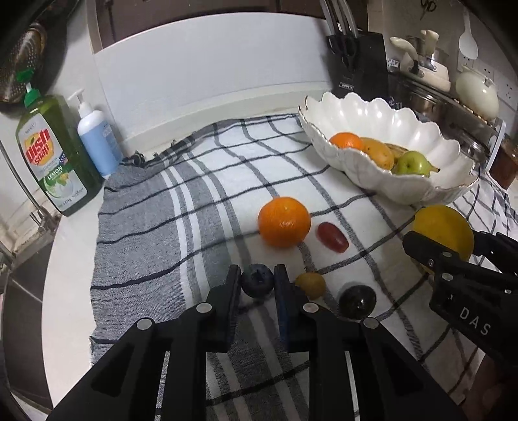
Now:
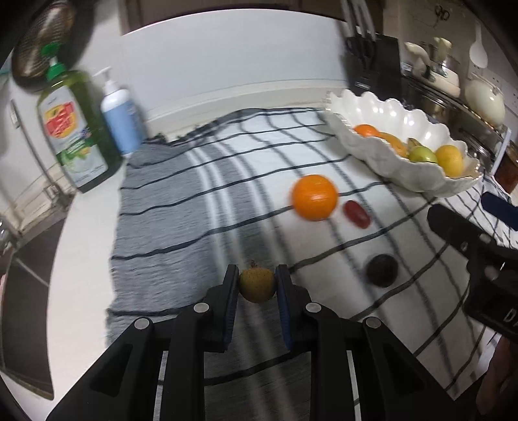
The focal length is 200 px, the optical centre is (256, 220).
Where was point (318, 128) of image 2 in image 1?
[297, 136]
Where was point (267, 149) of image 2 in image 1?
[241, 165]
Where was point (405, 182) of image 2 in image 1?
[389, 195]
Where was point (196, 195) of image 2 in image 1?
[168, 220]
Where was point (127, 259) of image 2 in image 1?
[104, 289]
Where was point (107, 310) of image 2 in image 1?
[91, 337]
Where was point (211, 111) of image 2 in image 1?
[188, 125]
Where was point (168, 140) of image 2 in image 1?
[144, 160]
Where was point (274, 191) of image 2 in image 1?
[244, 214]
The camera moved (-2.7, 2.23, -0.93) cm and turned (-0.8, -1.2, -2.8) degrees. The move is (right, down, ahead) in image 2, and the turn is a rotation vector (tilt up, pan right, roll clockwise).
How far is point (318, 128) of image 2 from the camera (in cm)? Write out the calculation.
Match in image 1: (297, 136)
Lens distortion: too large to triangulate
Depth by eye ≈ 32.5 cm
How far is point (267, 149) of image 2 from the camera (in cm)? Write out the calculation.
Match in image 1: (241, 165)
Lens distortion: small
With the camera's turn undone = (241, 165) rotated by (0.8, 1.2, 2.8) degrees = (248, 161)
Shift in x = 248 − 267 = -19 px
Pixels from centre = 248 − 256 = -8 px
Depth = (focal length × move right − pixels from centre × move ahead) / shift = (200 × (-2.7) − (-8) × (-0.93)) / (-19) = (-540 − 7.44) / (-19) = -547.44 / (-19) = 28.8 cm
